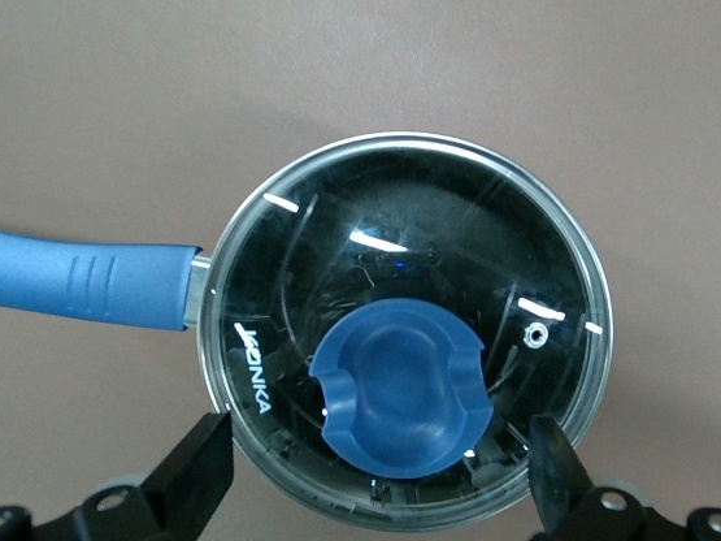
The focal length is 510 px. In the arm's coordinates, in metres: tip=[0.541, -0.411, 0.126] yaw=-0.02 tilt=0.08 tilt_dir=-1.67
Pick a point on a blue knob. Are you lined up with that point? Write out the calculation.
Blue knob: at (400, 399)
Going straight down, the gripper lands at: (384, 415)
Gap right in the image ≈ 0.005 m
Gap up in the image ≈ 0.004 m
Image right, in the arm's axes = (cos(yaw), sin(yaw)) = (cos(-0.02), sin(-0.02)) = (1.000, -0.020)
Image up, in the arm's axes = (-sin(yaw), cos(yaw)) = (0.020, 1.000)
Move = gap right × image right + gap up × image up = 0.005 × (1.000, -0.020) + 0.004 × (0.020, 1.000) = (0.005, 0.004) m
Goal = tip + move = (0.541, -0.411) + (0.005, 0.004) = (0.546, -0.407) m
Length of the move = √(0.005² + 0.004²) = 0.006 m
Lined up (within 0.02 m)? 0.006 < 0.02, so yes
